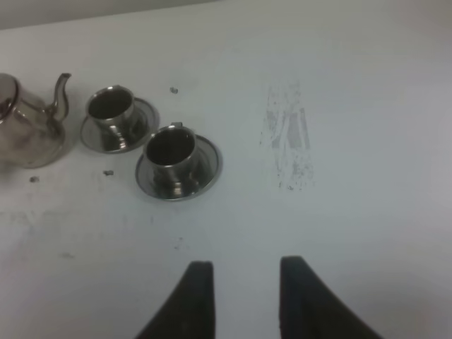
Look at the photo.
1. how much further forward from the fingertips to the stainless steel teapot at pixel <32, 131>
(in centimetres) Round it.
36
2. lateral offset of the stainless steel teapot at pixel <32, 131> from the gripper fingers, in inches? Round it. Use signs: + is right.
-9
